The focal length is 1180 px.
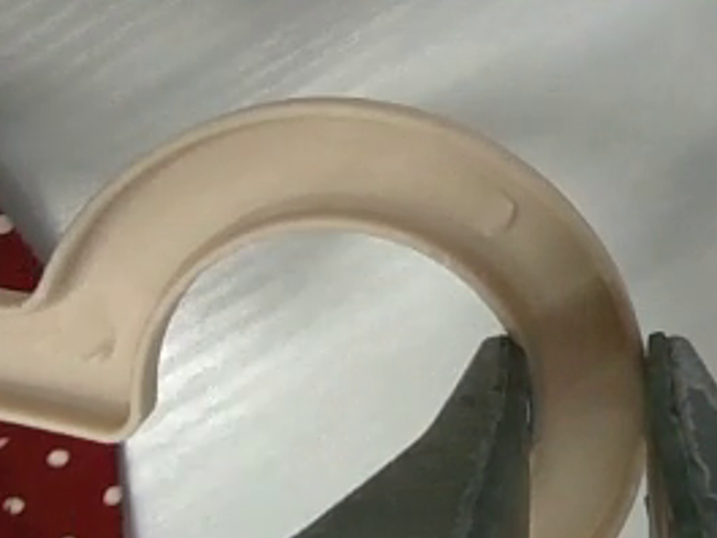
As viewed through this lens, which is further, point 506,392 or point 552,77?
point 552,77

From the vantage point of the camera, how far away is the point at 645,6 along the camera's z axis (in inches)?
7.50

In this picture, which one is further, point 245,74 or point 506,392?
point 245,74

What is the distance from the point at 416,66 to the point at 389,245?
0.031 meters

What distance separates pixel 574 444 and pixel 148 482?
9.9 cm

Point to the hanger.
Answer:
[329,161]

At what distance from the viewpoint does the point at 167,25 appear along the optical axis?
7.66 inches

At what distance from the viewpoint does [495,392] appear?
0.120m

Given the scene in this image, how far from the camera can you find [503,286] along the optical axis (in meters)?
0.144

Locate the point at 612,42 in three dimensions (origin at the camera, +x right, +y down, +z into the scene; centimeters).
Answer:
(4.3, -3.8, 19.2)

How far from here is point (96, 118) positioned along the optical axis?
199mm

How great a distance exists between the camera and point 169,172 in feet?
0.489

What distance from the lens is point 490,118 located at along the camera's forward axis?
197 mm

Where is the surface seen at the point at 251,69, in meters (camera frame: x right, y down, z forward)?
(-0.016, -0.032, 0.196)

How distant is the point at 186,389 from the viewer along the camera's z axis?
0.213 m

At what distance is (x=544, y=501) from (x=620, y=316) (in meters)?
0.024

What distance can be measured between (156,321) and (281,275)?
2.17 inches

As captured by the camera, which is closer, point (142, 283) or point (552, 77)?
point (142, 283)
